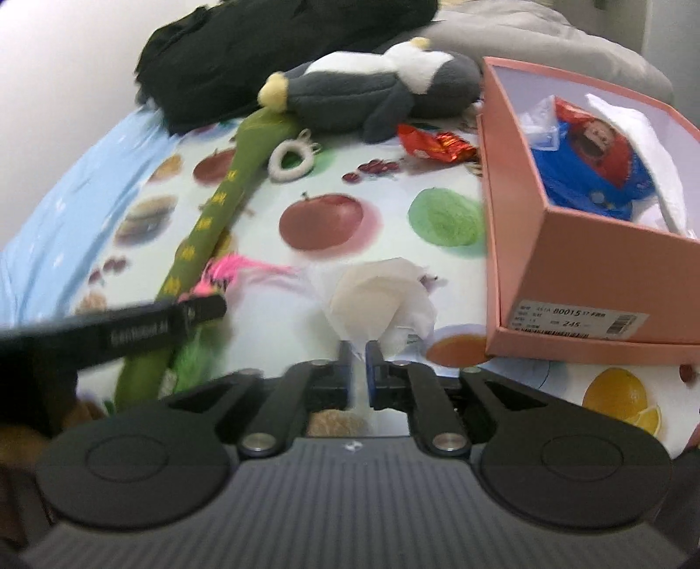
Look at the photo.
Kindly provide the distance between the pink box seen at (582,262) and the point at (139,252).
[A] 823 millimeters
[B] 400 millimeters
B

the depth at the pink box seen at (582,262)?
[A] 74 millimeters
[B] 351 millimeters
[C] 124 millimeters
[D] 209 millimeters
C

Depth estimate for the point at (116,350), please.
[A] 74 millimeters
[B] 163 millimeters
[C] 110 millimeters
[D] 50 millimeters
C

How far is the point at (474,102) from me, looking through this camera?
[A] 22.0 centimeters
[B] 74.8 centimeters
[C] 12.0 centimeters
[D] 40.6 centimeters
D

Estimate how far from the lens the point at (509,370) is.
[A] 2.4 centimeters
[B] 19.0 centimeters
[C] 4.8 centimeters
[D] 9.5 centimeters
B

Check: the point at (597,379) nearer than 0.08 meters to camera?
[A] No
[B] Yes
A

